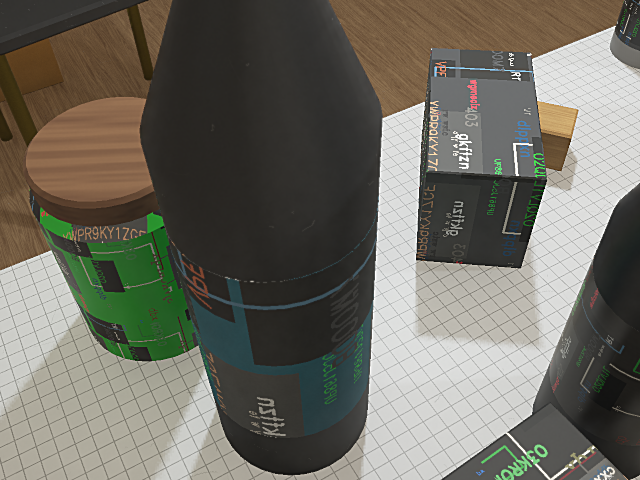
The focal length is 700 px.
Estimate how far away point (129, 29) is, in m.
1.96
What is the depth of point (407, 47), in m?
1.86
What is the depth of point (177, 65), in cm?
18.7
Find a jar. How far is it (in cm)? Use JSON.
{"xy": [109, 229], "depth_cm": 30.0}
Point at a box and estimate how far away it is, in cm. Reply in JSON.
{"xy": [479, 158], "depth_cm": 37.0}
